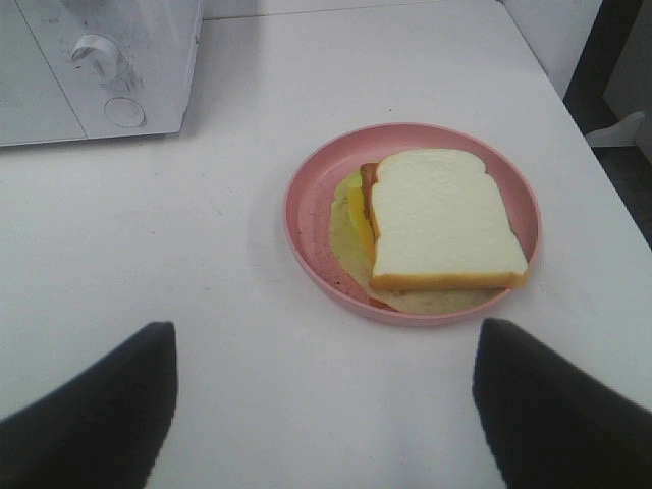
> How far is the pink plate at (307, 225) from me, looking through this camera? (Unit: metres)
about 0.445 metres
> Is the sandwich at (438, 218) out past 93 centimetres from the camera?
no
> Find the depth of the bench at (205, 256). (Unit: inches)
about 17.2 inches
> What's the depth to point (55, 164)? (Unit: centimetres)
about 51.6 centimetres
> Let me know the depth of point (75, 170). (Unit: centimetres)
about 51.0 centimetres
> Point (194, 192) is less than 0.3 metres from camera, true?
no
